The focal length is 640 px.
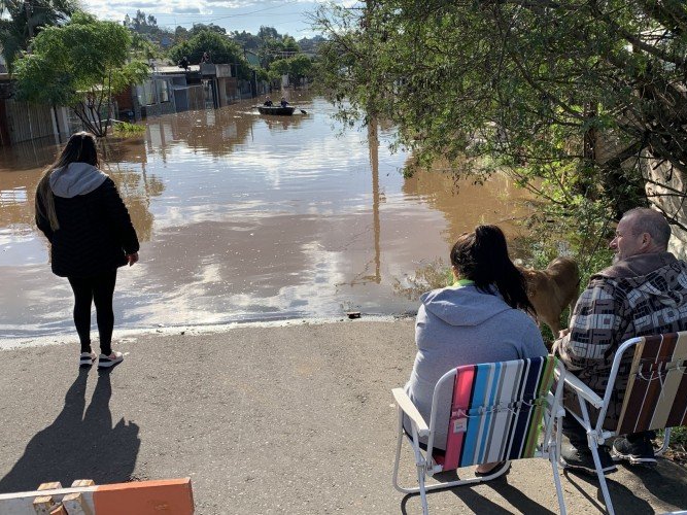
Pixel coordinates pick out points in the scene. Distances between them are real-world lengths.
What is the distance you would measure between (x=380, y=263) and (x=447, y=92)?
137 inches

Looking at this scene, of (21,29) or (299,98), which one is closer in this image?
(21,29)

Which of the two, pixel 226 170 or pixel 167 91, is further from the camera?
pixel 167 91

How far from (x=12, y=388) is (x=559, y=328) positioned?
3.89m

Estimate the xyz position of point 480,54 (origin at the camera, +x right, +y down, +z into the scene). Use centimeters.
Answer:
(100, -149, 468)

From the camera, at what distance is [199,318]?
636 cm

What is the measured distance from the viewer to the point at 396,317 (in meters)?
5.66

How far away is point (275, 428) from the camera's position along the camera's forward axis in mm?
3742

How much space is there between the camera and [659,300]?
9.29ft

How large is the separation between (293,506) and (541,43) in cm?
310

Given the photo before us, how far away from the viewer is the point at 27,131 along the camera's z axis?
27.9m

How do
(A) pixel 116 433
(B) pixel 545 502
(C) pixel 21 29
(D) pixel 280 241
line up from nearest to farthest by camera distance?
1. (B) pixel 545 502
2. (A) pixel 116 433
3. (D) pixel 280 241
4. (C) pixel 21 29

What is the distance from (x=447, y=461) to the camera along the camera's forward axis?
2.65m

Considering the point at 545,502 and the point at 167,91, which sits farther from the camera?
the point at 167,91

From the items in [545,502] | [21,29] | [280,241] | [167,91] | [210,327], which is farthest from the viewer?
[167,91]

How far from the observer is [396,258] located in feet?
27.7

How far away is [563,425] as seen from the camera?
333 centimetres

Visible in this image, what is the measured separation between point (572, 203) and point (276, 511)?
4232mm

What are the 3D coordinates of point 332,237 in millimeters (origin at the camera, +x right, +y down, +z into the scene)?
(-167, -300, 9603)

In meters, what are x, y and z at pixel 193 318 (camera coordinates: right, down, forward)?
(-1.47, 0.60, 6.36)

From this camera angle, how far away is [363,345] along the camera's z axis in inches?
194

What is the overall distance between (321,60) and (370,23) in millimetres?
1090

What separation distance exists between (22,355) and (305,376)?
7.31 feet
